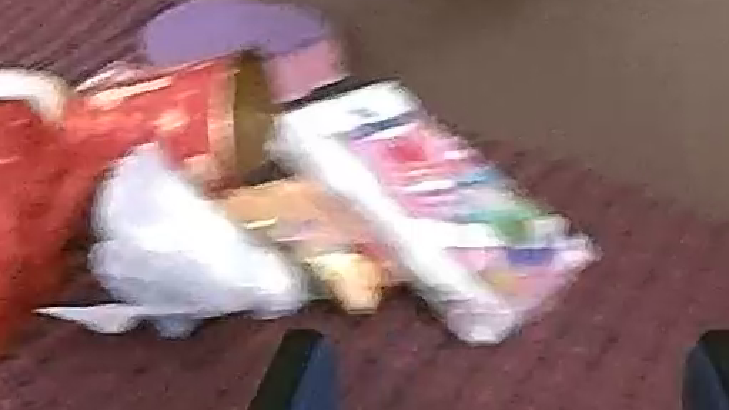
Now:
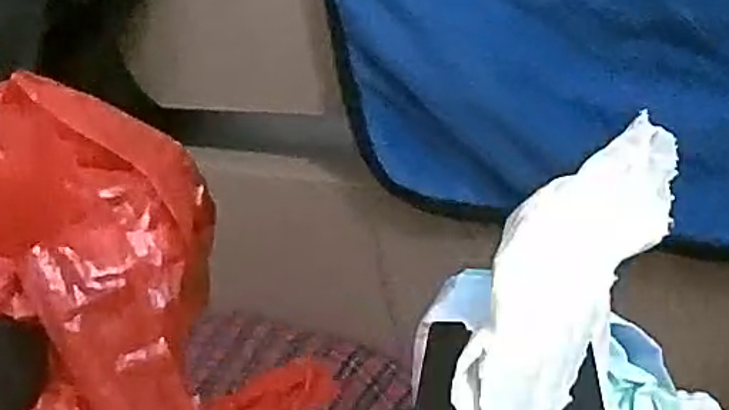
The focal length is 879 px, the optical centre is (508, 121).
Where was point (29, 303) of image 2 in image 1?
moved
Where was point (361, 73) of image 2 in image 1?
out of view
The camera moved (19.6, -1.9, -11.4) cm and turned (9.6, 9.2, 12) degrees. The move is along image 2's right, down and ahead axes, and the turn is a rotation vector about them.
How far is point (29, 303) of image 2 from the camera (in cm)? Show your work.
In image 1: it moved, so can't triangulate
Depth by eye ≈ 14.1 cm
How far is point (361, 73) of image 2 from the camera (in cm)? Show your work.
In image 1: out of view, so can't triangulate
Depth by eye ≈ 35.2 cm
